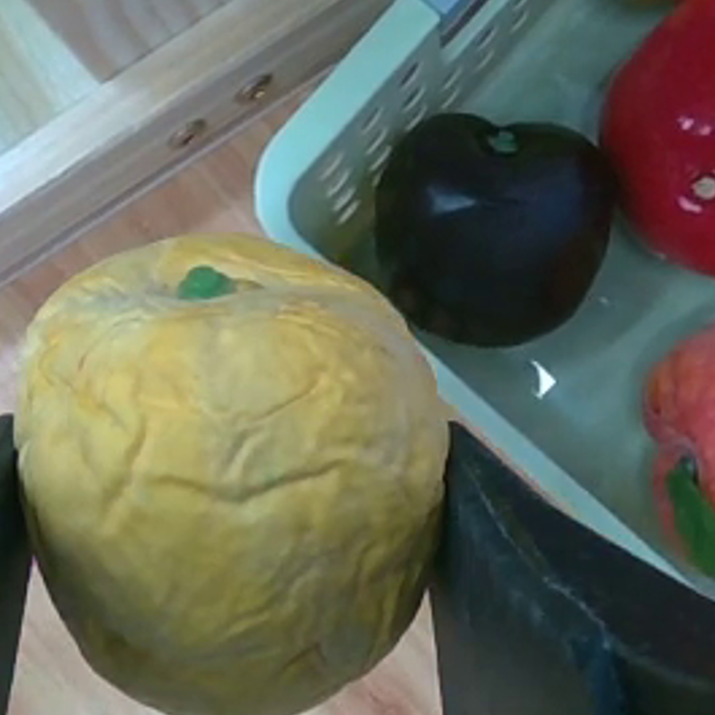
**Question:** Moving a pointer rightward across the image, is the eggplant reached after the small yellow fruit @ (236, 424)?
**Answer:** Yes.

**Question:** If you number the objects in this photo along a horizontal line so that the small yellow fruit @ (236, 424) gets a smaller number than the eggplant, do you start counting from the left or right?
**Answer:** Left.

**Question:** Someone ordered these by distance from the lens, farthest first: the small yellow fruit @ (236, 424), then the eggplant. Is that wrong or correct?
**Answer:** Wrong.

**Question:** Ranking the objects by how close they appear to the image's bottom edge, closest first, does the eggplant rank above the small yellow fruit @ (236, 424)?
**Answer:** No.

